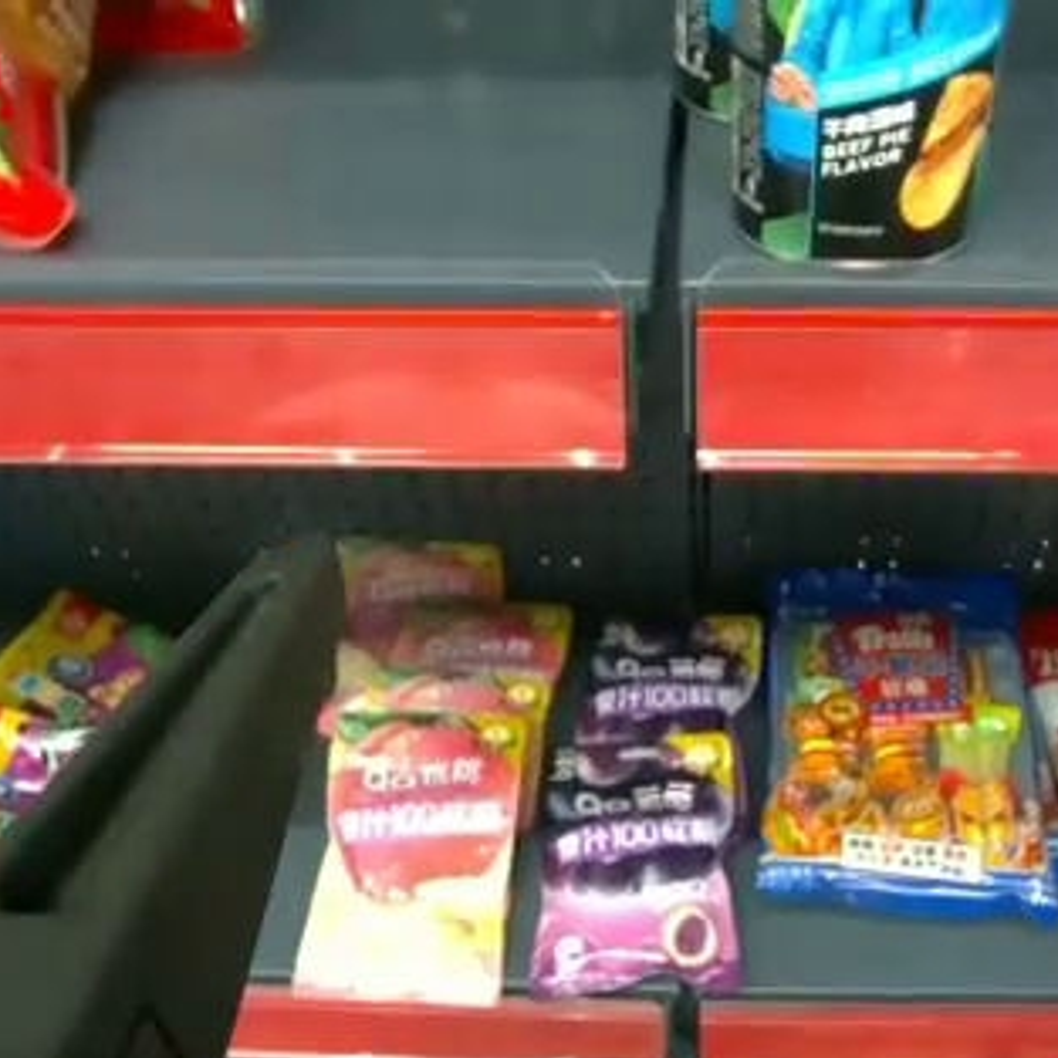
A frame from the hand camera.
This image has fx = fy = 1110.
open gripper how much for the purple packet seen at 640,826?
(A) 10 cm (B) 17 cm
(A) 10 cm
